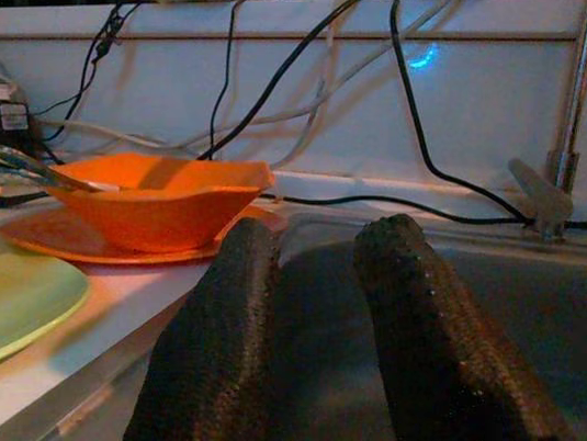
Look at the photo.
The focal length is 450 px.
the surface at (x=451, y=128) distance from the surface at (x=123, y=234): 35.0 centimetres
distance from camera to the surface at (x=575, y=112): 39.5 centimetres
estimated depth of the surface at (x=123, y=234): 30.5 centimetres
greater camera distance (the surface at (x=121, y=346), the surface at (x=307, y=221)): the surface at (x=307, y=221)
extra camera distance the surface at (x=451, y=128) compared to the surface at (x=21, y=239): 16.3 centimetres
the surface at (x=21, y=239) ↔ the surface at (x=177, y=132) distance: 28.9 centimetres
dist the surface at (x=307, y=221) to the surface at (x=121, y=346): 26.9 centimetres
